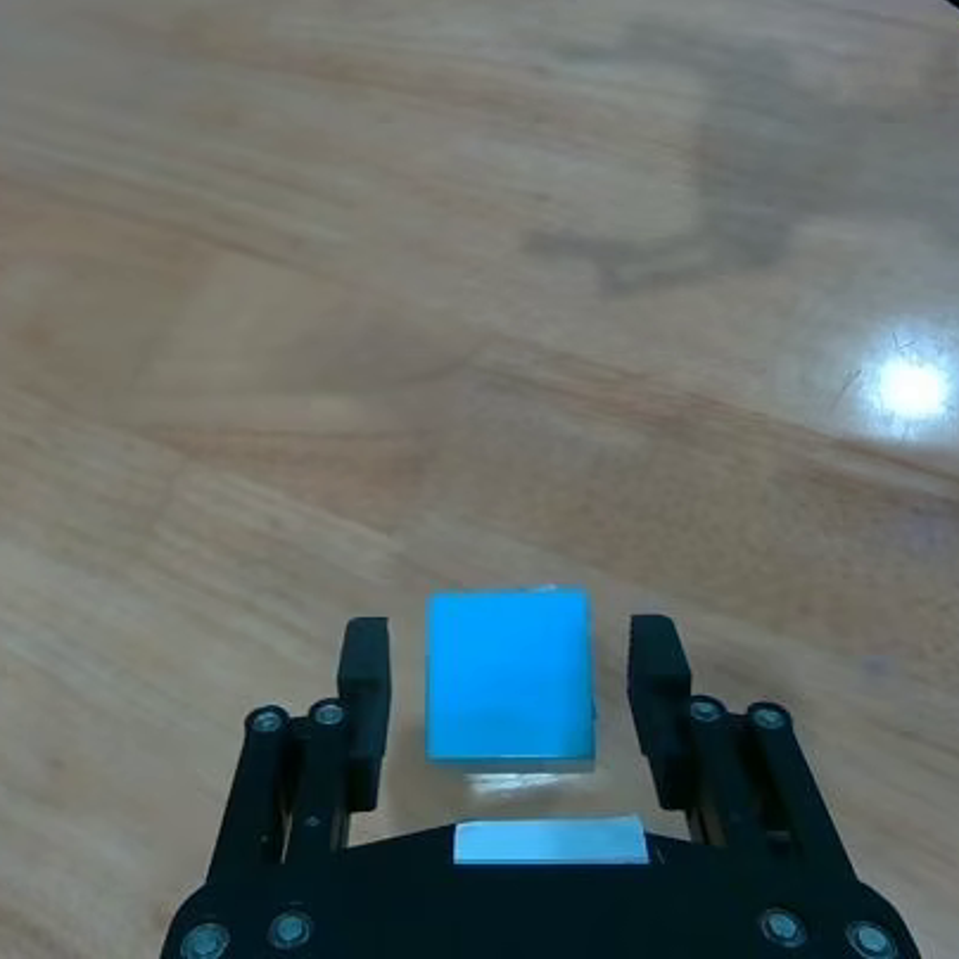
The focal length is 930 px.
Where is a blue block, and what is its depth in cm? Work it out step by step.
Pixel: (506, 651)
Endpoints: (510, 594), (510, 760)
Apparent size = 760 - 594 = 166 px
Physical size ≈ 2.9 cm
Distance = focal length * physical size / apparent size = 930 * 2.9 / 166 = 16.2 cm
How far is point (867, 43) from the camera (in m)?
0.339
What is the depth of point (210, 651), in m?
0.271
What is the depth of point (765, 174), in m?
0.320
